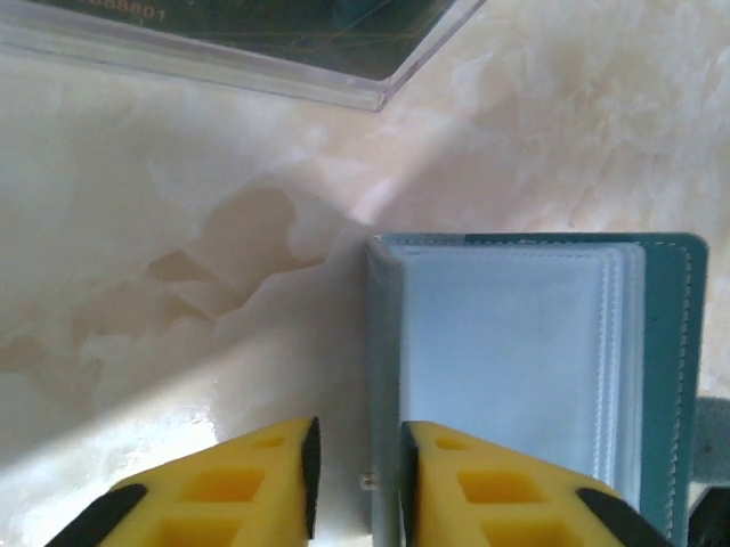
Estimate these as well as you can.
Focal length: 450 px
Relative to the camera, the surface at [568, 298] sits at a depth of 12.0 centimetres.
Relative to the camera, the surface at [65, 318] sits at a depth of 9.8 centimetres.
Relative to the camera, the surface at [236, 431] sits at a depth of 12.2 centimetres.
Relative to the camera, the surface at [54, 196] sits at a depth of 9.4 centimetres.
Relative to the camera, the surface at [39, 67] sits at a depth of 9.0 centimetres.
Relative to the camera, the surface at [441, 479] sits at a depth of 6.6 centimetres.
